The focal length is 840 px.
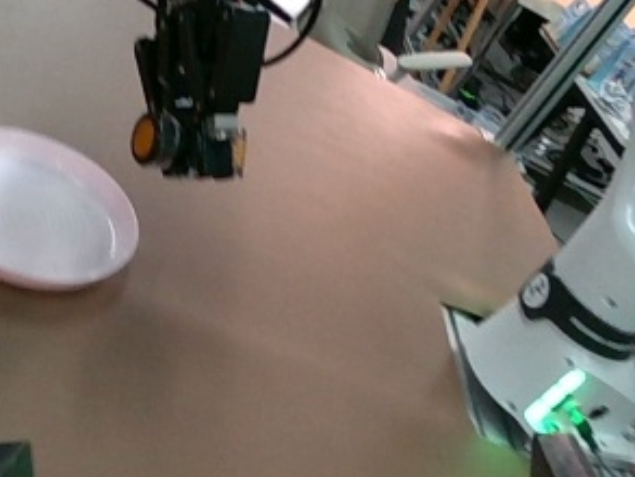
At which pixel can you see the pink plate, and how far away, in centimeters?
(27, 209), 72.8 centimeters

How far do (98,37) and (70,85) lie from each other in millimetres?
142

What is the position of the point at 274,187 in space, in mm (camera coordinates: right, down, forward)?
(-51, -62, 1003)

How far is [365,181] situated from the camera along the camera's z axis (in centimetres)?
115.3

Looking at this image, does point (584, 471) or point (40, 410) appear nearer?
point (584, 471)

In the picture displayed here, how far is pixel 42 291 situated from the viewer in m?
0.683

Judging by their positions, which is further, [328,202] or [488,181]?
[488,181]

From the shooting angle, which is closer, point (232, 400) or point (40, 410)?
point (40, 410)

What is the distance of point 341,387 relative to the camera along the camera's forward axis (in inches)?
31.50

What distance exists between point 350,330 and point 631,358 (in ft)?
0.990

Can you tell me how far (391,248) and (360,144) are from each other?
243 millimetres

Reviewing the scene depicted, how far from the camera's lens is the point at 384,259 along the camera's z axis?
1021 millimetres

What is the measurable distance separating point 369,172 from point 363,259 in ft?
0.728

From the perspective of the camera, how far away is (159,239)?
813 millimetres

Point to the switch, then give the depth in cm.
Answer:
(146,135), 57.1 cm

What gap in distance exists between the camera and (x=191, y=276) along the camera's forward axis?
799 mm

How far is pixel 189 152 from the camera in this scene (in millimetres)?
556

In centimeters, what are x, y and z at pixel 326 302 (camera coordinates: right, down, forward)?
(1.0, 6.4, 88.5)

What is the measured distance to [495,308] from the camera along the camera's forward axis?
42.51 inches
